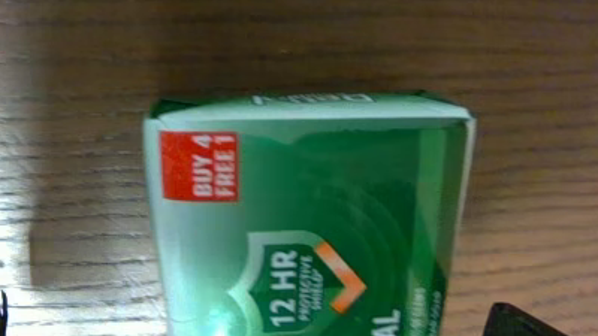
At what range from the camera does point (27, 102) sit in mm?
91

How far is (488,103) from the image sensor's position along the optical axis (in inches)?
4.43

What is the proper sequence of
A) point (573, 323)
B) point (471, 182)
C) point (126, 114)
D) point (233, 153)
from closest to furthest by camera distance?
point (233, 153) < point (126, 114) < point (471, 182) < point (573, 323)

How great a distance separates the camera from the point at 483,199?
12.0 centimetres

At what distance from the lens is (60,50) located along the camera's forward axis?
8.9 centimetres

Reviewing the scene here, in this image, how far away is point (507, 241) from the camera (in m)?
0.12

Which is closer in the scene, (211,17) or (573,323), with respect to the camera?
(211,17)

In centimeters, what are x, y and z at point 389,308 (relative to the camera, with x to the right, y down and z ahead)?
(1.5, 2.4, 8.7)

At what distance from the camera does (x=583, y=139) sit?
0.12m

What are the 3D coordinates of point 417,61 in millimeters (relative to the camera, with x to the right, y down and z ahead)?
(25, -22, 106)

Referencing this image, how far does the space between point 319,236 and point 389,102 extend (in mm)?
26

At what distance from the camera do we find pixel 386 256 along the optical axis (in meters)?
0.08

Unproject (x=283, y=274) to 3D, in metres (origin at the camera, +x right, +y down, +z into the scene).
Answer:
(-0.003, 0.018, 0.081)

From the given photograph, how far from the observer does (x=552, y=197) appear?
4.89 inches

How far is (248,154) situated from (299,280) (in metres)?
0.02

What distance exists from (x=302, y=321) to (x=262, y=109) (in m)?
0.04

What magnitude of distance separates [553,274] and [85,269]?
4.54 inches

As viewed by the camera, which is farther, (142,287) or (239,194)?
(142,287)

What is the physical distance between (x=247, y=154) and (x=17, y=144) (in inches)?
2.06

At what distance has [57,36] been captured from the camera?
0.09m

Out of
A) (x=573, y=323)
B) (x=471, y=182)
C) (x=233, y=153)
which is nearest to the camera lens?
(x=233, y=153)

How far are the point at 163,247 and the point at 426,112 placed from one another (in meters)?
0.05

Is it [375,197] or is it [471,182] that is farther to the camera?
[471,182]
